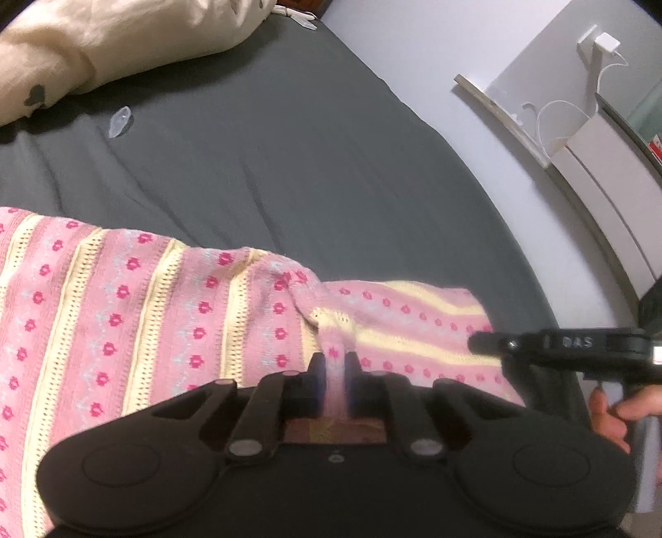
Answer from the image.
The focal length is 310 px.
I wonder if the point at <250, 299> is further away from the camera than the point at <466, 248>.
=> Nope.
how far away is the point at <488, 174> from the camera in this shot
In mm, please. No need to be exact.
=> 505 millimeters.
The point at <370, 302> further away than the point at <388, 175>?
=> Nope.
Give me the depth of the point at <196, 174>. In mm, please. No need to be exact.
=> 208 millimeters.
Guess how far the point at <260, 47> is from the lens. In mm, please. No need to be exact.
=> 459 millimeters.
I'd like to know the distance between the point at <466, 248> and the point at <260, 47>. In mm, please. No need to be exact.
=> 532 millimeters.
Checking: how far is the point at <488, 174> from the point at <370, 302>, in mm? No need to be exact.
=> 455 millimeters.
